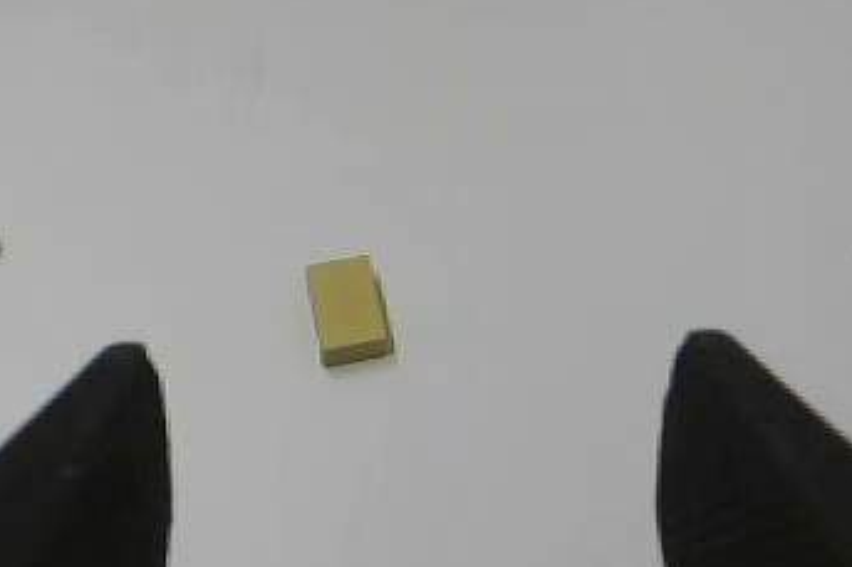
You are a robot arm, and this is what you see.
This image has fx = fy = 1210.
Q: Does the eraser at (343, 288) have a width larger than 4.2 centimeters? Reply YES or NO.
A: NO
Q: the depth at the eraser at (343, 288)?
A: 38.0 centimeters
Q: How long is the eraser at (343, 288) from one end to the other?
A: 3.2 centimeters
